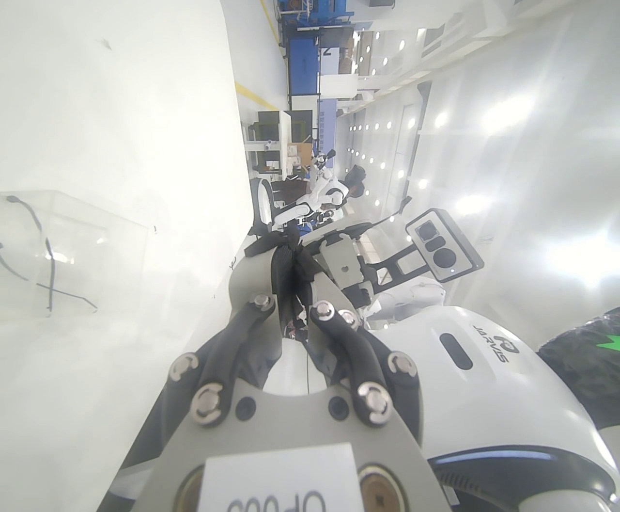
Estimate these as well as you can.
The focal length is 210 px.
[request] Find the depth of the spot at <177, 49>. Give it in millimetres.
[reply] 366 millimetres
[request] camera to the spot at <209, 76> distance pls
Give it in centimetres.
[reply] 47.8 centimetres
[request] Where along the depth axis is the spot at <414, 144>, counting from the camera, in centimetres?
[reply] 545.0 centimetres
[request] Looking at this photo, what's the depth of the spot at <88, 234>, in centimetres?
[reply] 21.9 centimetres
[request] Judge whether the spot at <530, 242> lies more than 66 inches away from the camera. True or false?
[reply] true
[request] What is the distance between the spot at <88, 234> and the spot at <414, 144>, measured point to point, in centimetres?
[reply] 670.1 centimetres
